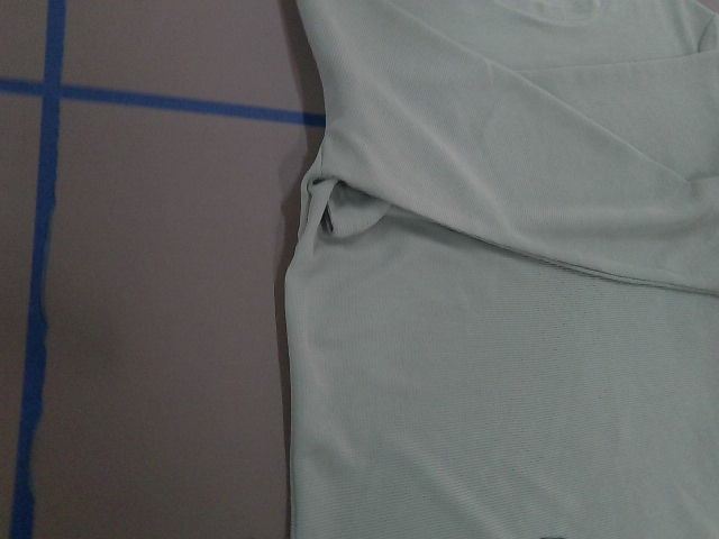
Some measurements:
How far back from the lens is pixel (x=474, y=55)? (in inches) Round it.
17 in
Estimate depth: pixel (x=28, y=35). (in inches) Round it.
12 in
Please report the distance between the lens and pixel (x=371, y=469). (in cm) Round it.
33 cm
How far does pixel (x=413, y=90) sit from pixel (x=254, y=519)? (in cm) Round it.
32 cm
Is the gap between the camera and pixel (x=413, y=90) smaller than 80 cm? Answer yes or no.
Yes
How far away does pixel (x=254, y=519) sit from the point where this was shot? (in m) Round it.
0.30 m
